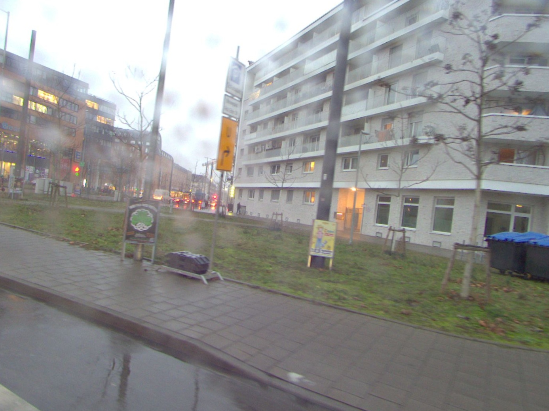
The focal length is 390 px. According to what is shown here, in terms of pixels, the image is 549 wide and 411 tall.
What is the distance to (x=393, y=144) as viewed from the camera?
30.1 metres

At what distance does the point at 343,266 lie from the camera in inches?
430

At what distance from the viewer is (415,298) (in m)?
7.67

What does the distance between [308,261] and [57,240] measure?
637 centimetres

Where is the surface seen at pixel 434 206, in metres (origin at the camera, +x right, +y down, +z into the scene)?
(10.90, 0.05, 27.80)

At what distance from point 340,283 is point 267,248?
4.78 meters

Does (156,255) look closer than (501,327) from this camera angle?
No

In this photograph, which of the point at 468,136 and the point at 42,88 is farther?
the point at 42,88

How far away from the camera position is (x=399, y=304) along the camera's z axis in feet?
23.8

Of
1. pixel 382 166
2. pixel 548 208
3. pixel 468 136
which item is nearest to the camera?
pixel 468 136

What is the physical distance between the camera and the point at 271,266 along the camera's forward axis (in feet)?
30.8

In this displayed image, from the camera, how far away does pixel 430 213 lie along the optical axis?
2789 cm

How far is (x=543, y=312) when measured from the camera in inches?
321

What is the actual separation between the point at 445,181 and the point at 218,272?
74.5 feet

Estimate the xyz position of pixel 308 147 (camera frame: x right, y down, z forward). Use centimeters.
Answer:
(344, -572, 4042)

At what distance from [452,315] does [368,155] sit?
2759 cm

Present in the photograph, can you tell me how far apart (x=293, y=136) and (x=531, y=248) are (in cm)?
3299

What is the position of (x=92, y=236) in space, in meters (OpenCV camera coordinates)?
(-4.91, 0.82, 10.18)

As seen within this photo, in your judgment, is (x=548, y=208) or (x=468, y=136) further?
(x=548, y=208)

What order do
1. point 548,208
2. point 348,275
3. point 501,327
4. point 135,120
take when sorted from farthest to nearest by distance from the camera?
point 548,208, point 135,120, point 348,275, point 501,327

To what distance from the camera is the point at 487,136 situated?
25.4 ft

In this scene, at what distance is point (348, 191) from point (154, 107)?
31.1 m

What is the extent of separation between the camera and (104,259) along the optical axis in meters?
7.67
